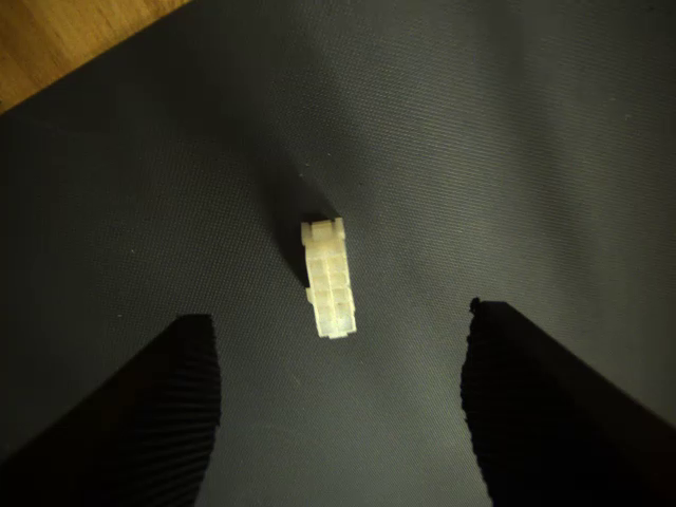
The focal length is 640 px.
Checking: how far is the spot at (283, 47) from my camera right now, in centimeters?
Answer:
Estimated at 17.1 centimeters.
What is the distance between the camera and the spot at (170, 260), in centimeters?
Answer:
Close to 19.0 centimeters.
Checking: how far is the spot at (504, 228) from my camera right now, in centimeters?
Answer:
Close to 19.5 centimeters.
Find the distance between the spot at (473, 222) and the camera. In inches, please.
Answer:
Approximately 7.6 inches.
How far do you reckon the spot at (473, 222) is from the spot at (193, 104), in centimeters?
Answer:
Close to 8.8 centimeters.
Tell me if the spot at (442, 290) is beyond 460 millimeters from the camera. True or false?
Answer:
false
